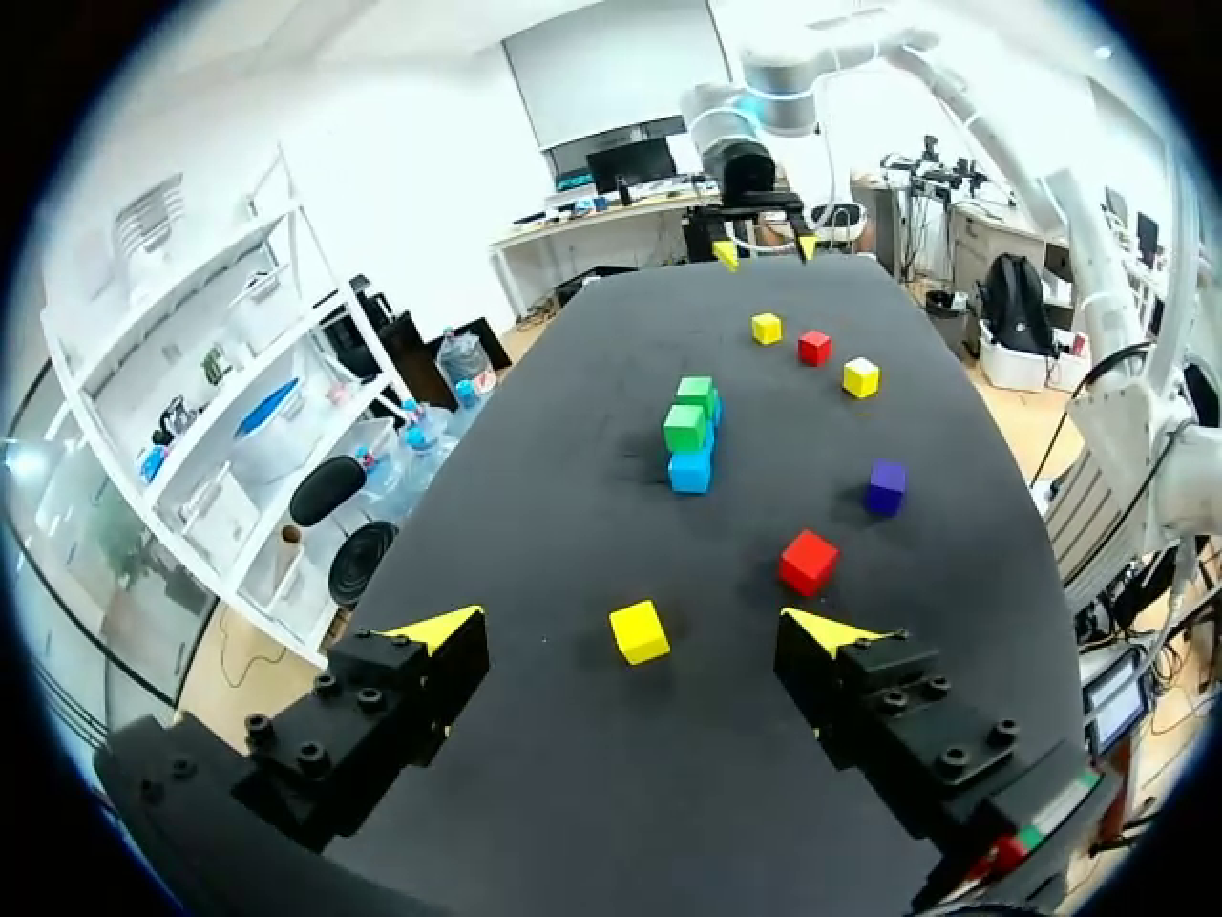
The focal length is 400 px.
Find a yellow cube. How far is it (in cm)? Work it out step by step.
Location: (638, 631)
Endpoints: (615, 641), (661, 626)
Size in pixels = √((661 - 615)² + (641 - 626)²) = 48 px
Physical size ≈ 3.1 cm
Distance = focal length × physical size / size in pixels = 400 × 3.1 / 48 = 25.8 cm
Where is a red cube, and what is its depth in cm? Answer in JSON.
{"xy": [808, 562], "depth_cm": 24.7}
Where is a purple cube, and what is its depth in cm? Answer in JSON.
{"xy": [888, 478], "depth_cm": 27.3}
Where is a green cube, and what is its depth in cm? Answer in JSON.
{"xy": [684, 428], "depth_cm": 33.5}
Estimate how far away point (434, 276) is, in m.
2.216
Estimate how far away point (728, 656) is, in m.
0.245
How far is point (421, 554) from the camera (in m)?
0.387
